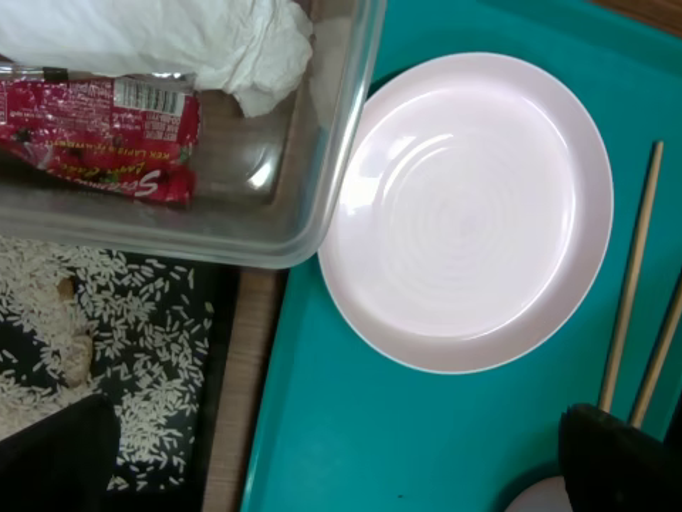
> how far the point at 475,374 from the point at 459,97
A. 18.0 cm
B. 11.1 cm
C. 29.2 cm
A
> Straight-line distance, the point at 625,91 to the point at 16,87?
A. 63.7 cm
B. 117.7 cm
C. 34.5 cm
C
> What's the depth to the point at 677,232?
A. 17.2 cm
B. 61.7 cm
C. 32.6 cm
C
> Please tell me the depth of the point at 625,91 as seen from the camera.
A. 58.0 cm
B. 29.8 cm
B
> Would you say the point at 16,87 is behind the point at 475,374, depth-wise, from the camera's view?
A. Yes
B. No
B
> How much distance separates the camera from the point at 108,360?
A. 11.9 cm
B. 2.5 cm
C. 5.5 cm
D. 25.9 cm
D
